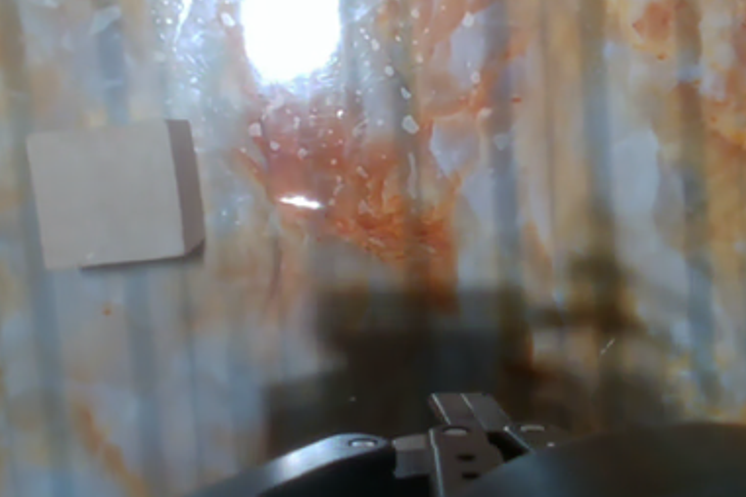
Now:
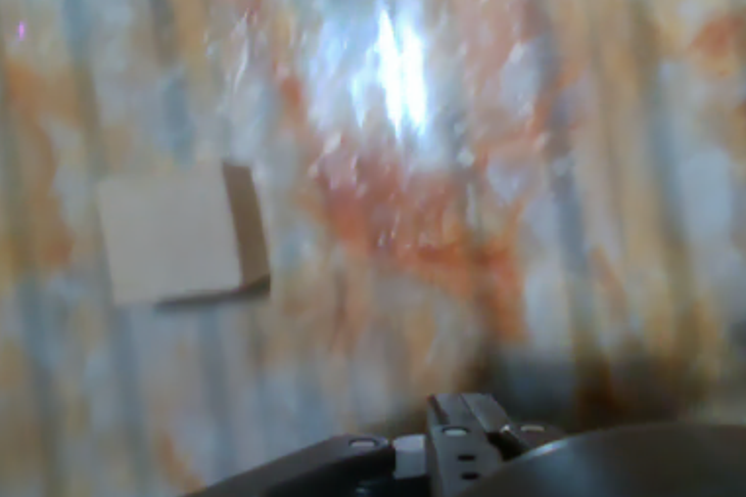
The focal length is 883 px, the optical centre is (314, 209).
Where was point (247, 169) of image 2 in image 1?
[187, 125]
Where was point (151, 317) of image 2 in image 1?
[76, 279]
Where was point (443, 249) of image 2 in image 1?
[382, 219]
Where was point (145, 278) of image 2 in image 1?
[80, 241]
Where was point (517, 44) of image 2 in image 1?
[469, 10]
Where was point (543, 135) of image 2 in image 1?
[486, 108]
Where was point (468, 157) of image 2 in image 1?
[413, 126]
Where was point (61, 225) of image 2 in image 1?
out of view
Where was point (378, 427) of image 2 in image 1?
[308, 398]
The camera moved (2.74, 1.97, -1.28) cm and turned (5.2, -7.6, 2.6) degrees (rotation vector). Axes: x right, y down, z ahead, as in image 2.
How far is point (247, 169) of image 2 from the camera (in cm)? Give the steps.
Same point in image 1: (187, 125)
Lens distortion: small
Corrected for the turn = (187, 125) rotated by (-5.2, 7.6, -2.6) degrees = (304, 209)
Disparity in x = 304 − 247 = 57 px
Pixels from centre = 304 − 314 = -10 px
Depth = (focal length × move right − pixels from centre × move ahead) ÷ disparity = (883 × 2.74 − (-10) × (-1.28)) ÷ 57 = (2419.42 − 12.8) ÷ 57 = 2406.62 ÷ 57 = 42.2 cm
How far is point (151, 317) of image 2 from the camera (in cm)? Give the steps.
Same point in image 1: (76, 279)
Lens distortion: small
Corrected for the turn = (76, 279) rotated by (-5.2, 7.6, -2.6) degrees = (201, 366)
Disparity in x = 201 − 151 = 50 px
Pixels from centre = 201 − 314 = -113 px
Depth = (focal length × move right − pixels from centre × move ahead) ÷ disparity = (883 × 2.74 − (-113) × (-1.28)) ÷ 50 = (2419.42 − 144.64) ÷ 50 = 2274.78 ÷ 50 = 45.5 cm
